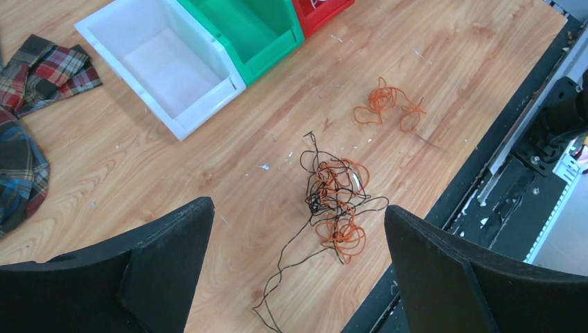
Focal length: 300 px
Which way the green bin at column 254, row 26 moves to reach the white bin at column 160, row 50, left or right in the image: left.
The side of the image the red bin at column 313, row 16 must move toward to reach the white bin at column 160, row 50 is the left.
